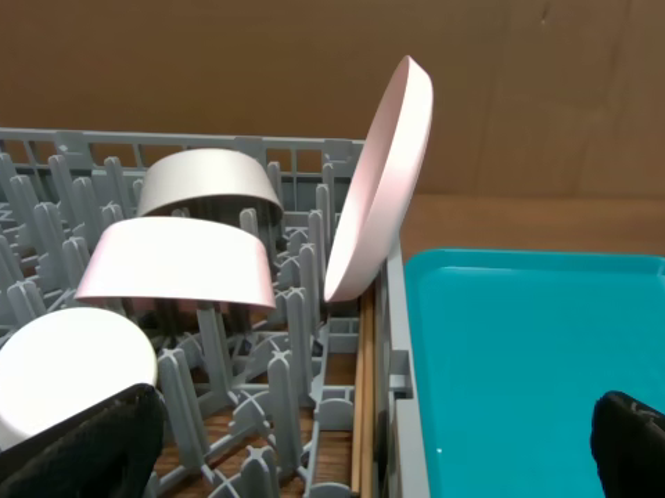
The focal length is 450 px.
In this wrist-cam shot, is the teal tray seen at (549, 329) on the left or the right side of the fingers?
Right.
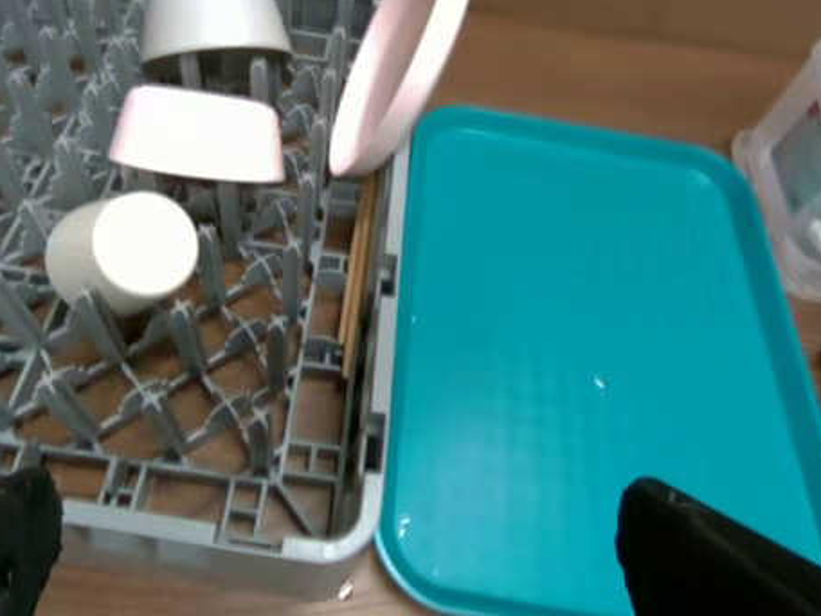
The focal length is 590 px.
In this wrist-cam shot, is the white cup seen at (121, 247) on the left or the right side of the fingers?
Left.
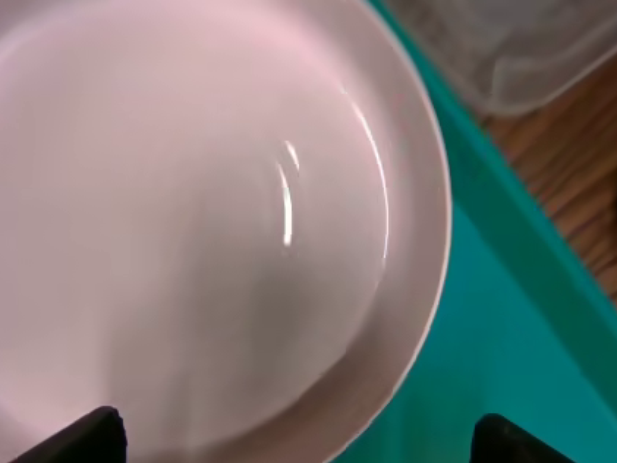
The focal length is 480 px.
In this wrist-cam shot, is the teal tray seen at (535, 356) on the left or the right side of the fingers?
Right.
